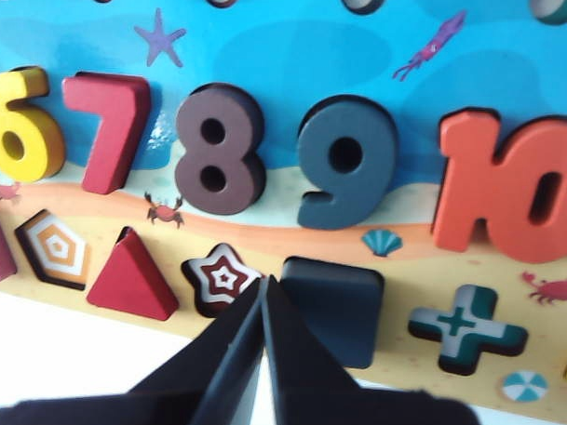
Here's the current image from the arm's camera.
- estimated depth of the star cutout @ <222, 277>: 0.157 metres
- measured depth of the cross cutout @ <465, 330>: 0.138 metres
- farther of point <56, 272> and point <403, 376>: point <56, 272>
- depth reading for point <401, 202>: 0.123 metres
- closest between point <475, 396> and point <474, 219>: point <474, 219>
